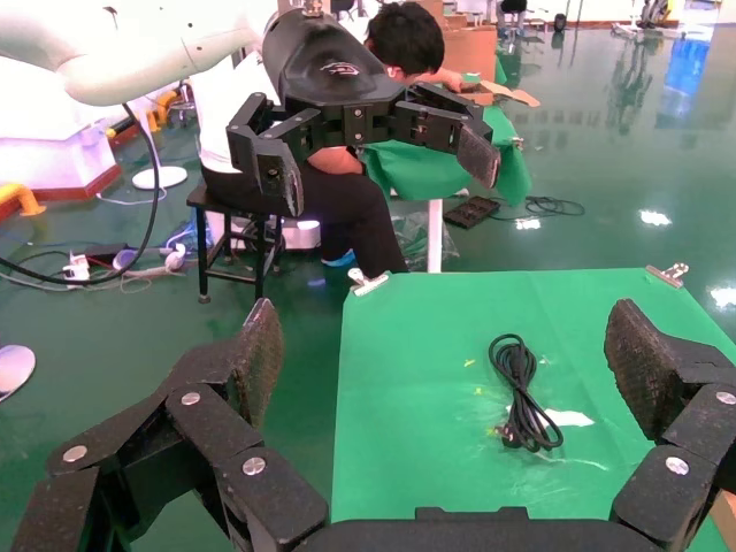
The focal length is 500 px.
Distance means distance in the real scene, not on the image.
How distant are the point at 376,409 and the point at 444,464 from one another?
13.8 centimetres

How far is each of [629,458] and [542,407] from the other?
13.9 centimetres

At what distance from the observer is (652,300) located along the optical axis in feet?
3.23

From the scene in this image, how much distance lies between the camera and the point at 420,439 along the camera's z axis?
2.354ft

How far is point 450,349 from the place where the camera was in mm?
880

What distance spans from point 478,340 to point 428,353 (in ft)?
0.32

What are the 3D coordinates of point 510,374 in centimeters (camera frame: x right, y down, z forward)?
(23.3, 16.1, 80.2)

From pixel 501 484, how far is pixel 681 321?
0.54 metres

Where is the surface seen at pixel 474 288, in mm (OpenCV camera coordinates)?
(224, 25, 1037)

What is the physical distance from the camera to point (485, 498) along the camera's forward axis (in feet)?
2.07

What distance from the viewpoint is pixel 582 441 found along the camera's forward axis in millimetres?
697

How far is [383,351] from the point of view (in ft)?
2.90

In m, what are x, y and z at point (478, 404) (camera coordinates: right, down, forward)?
(0.174, 0.200, 0.769)

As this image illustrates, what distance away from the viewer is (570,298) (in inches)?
38.96

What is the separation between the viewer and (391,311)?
0.98 meters

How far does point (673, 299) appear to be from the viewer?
0.98 m
